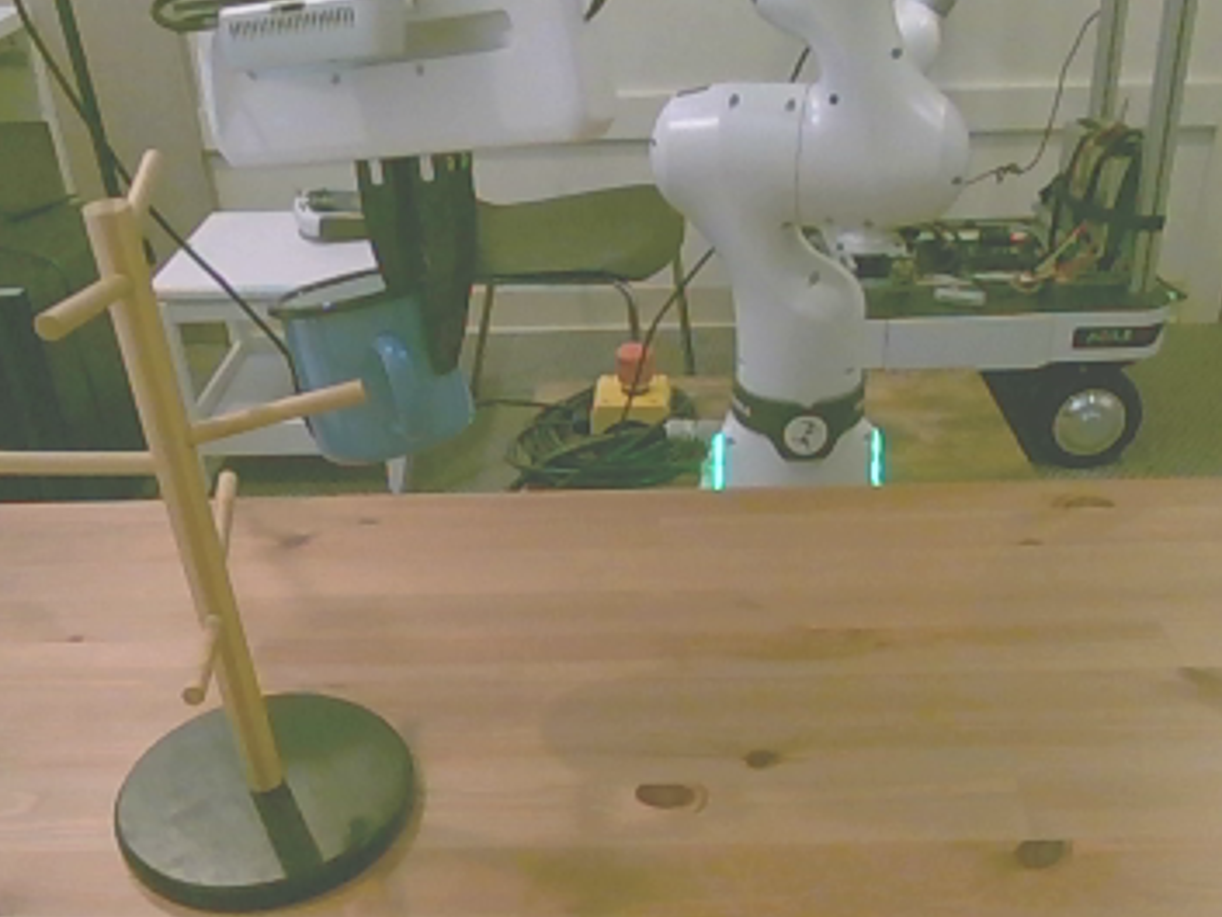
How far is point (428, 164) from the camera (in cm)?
60.4
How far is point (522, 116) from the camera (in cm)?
56.8
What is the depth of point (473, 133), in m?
0.582
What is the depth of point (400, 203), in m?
0.619
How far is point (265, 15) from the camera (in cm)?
60.0
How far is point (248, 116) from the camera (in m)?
0.628
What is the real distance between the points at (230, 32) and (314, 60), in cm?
4.5
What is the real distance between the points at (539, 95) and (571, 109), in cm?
1.5
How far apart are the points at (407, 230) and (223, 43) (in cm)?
11.8
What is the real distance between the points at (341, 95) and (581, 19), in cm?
12.0
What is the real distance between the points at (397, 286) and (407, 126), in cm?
7.5
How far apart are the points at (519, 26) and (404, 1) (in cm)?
5.7
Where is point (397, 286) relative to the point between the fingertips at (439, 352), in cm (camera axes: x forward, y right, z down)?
-1.7, -1.8, -2.8
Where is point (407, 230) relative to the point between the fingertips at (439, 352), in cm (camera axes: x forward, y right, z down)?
-2.8, -1.1, -5.2
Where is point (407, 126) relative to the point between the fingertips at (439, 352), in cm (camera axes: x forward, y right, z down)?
-6.0, -0.7, -8.9
